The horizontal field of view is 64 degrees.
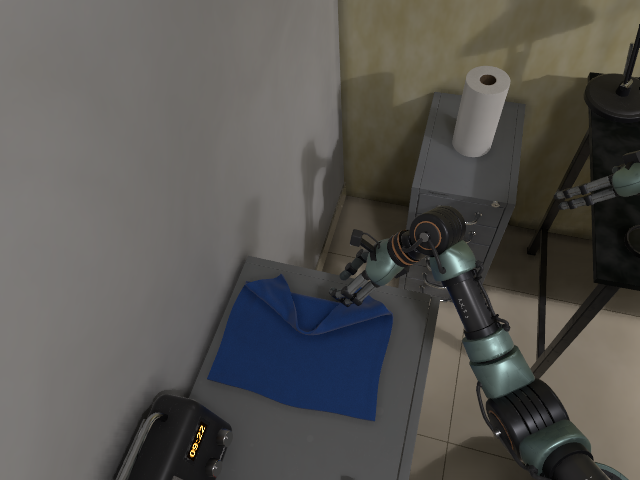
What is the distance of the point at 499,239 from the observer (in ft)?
5.002

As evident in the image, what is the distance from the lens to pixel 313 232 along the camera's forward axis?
5.823 ft

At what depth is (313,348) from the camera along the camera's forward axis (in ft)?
3.280

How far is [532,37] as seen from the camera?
4.630ft

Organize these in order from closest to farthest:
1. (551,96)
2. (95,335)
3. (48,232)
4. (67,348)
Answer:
(48,232), (67,348), (95,335), (551,96)

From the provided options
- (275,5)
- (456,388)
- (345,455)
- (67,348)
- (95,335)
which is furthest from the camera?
(456,388)

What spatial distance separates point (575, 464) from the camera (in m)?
0.672

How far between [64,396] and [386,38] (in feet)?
4.303

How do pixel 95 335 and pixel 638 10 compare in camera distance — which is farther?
pixel 638 10

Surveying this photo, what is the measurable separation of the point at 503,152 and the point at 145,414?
1169 mm

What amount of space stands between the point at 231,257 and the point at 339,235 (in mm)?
1077

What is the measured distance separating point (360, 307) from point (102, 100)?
61.5 cm

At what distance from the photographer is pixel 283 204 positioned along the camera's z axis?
135.7 centimetres

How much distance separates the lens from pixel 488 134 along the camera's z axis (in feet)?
4.638

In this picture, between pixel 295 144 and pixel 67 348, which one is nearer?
pixel 67 348

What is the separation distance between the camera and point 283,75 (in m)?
1.156

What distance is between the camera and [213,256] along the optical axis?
3.196ft

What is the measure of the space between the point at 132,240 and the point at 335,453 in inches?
19.86

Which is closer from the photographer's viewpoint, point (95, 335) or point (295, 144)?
point (95, 335)

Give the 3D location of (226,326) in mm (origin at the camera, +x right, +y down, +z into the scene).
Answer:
(-187, 173, 1034)

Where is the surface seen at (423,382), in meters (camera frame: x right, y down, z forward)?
(0.191, 0.264, 0.956)

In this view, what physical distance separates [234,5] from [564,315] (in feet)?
5.175

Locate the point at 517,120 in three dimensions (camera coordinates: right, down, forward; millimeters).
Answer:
(594, -359, 1552)
